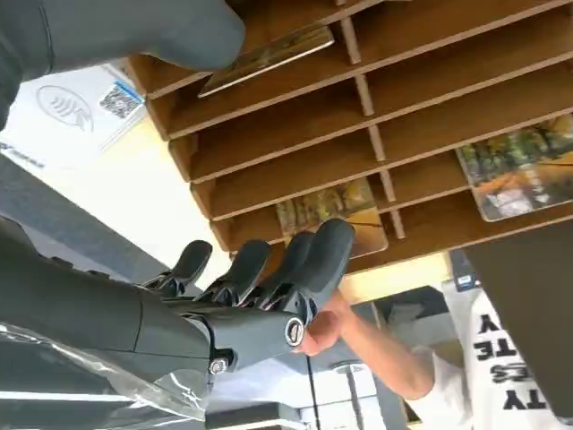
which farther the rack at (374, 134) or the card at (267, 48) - The rack
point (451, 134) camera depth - 20 cm
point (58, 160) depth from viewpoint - 28 cm
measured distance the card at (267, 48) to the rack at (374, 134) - 7 cm
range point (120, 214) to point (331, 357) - 364 cm
